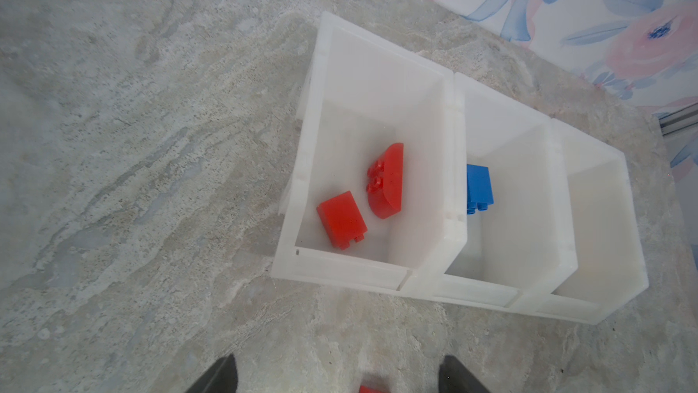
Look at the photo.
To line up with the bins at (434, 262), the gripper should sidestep right.
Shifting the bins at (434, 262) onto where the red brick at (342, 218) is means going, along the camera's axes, 0.070 meters left, 0.032 meters up and 0.030 meters forward.
